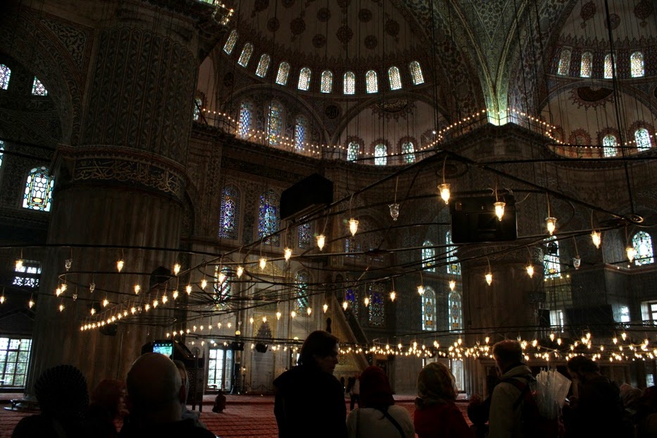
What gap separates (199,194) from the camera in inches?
680

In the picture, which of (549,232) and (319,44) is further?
(319,44)

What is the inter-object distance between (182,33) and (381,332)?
13.1m

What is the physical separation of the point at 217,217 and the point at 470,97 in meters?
9.24

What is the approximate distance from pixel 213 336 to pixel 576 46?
51.6 feet

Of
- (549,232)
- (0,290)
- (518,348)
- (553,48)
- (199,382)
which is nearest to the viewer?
(518,348)

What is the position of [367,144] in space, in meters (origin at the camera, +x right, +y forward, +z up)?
(1.57, 21.88, 3.03)

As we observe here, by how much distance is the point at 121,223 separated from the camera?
10516mm

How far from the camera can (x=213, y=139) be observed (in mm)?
17984

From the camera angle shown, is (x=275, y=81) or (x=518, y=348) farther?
(x=275, y=81)

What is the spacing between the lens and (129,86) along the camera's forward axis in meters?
11.1

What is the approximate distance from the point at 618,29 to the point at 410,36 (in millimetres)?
7154

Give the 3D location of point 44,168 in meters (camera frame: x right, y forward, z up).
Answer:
(-8.71, 16.61, 1.55)

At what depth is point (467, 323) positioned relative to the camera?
16.8 m

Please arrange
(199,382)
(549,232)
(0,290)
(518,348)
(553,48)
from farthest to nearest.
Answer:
(553,48), (0,290), (199,382), (549,232), (518,348)

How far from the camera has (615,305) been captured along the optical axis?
749 inches

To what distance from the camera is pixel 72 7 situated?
11516 millimetres

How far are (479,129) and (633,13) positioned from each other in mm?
6806

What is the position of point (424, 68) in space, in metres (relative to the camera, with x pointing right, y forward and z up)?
(3.63, 20.52, 5.70)

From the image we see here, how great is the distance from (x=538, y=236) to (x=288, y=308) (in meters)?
13.7

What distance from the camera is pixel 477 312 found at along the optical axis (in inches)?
658

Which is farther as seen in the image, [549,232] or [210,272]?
[210,272]

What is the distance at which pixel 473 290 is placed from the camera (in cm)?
1705
